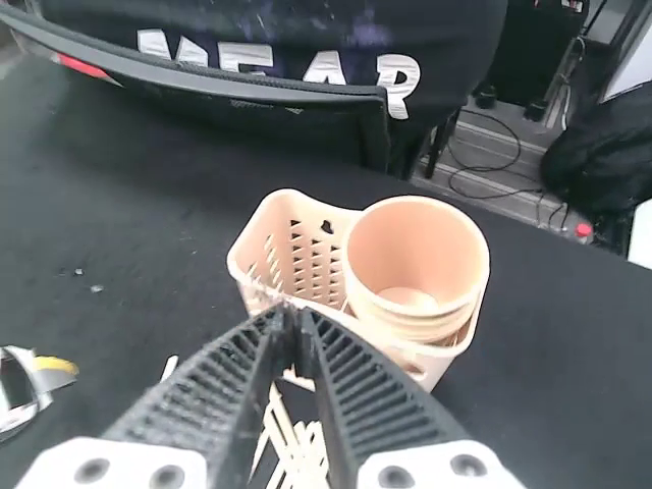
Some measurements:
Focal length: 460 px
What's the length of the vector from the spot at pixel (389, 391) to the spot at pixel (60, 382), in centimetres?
About 36.8 cm.

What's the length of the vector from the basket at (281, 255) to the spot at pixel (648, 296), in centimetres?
About 33.2 cm.

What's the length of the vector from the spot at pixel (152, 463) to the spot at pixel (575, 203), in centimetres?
About 111.9 cm.

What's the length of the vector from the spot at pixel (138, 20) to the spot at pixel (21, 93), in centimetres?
About 24.6 cm.

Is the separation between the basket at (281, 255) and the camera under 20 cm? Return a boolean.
False

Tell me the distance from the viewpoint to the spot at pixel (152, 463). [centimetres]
About 7.4 cm.

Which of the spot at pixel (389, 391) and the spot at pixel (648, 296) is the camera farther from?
The spot at pixel (648, 296).

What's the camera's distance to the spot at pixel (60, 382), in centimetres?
About 37.6 cm.

